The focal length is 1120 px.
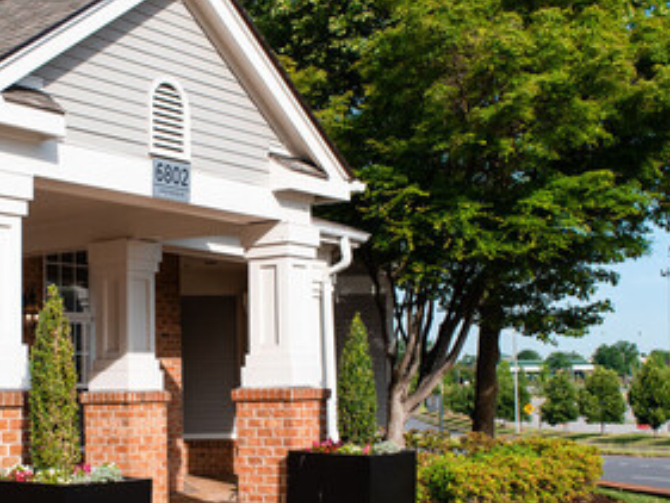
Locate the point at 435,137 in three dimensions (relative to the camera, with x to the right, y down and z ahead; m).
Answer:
(1.42, -1.65, 16.78)

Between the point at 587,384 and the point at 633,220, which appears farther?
the point at 587,384

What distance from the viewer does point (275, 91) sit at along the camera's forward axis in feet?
36.5

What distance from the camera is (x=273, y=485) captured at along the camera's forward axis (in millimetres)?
10991

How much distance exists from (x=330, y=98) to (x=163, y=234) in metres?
7.67

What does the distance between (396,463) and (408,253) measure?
22.9 ft

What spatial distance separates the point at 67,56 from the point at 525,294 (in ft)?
41.4

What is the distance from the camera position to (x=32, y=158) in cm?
832

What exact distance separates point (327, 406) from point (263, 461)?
48.1 inches

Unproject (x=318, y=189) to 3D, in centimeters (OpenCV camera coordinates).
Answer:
(-18, -64, 1167)

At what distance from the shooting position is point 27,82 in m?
8.47

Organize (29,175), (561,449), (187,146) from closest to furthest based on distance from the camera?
(29,175)
(187,146)
(561,449)

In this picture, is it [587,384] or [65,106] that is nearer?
[65,106]

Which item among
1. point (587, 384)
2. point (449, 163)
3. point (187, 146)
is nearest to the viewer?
point (187, 146)

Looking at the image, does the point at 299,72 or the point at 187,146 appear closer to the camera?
the point at 187,146

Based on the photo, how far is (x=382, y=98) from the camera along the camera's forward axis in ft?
57.4

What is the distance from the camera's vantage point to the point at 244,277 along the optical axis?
17.8 metres

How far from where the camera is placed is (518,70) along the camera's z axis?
16.1 m

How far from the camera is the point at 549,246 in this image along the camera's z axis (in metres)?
16.5

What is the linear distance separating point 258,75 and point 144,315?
3278 mm

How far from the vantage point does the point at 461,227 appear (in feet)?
53.0

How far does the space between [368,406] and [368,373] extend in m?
0.35

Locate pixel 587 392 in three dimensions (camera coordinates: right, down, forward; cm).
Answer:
(1268, 720, 5873)
